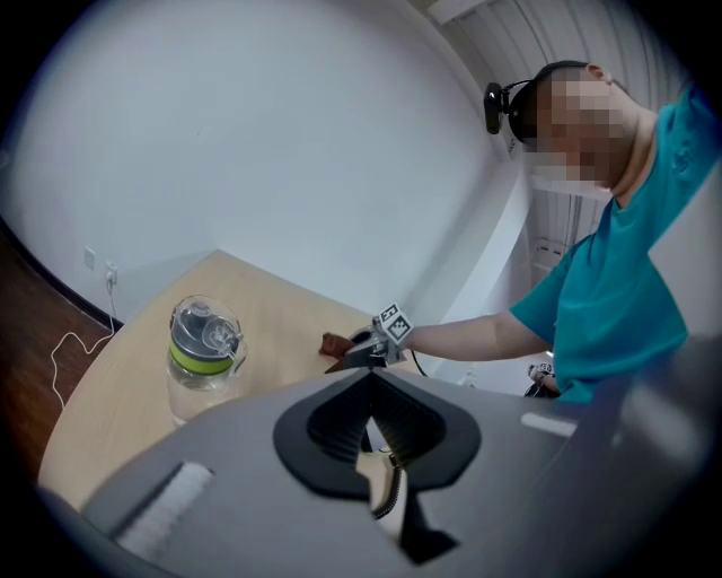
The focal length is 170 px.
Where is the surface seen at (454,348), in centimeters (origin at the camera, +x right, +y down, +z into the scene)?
(23.2, 15.6, 39.3)

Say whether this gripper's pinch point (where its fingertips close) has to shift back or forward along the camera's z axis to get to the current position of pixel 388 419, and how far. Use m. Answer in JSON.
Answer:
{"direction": "back", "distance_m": 0.021}

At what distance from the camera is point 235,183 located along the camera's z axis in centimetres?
55.0

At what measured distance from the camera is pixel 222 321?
12.2 centimetres

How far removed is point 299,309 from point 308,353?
0.233m

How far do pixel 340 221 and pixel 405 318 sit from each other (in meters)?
0.612

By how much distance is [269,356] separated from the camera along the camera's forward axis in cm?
33.1

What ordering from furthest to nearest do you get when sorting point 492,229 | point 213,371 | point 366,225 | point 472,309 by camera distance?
point 472,309 → point 492,229 → point 366,225 → point 213,371

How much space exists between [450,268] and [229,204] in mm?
1426

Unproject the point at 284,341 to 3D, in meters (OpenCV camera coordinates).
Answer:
(-0.204, 0.141, 0.409)

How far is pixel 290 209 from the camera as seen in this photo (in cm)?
69.6

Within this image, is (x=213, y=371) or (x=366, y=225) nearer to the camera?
(x=213, y=371)

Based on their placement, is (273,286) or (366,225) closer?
(273,286)

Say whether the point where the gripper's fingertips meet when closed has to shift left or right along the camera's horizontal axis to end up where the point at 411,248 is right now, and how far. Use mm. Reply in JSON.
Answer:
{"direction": "right", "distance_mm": 307}

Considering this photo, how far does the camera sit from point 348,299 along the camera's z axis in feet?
3.327

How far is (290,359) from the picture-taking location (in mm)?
363

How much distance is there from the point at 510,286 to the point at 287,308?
322.1 cm

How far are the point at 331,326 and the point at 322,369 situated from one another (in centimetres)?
25.7

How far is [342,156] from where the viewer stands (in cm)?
69.0

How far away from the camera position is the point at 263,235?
68.7 cm

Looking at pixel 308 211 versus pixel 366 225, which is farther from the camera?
pixel 366 225

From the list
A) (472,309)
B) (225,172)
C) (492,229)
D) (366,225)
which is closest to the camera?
(225,172)

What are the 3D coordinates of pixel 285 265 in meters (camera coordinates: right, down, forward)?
(-0.375, -0.105, 0.782)

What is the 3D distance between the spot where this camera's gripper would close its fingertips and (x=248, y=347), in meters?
0.333

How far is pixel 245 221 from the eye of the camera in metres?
0.631

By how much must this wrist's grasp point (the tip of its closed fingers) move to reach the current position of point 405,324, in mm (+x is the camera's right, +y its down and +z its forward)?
(100, 42, 313)

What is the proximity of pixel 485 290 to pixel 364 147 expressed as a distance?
1.418m
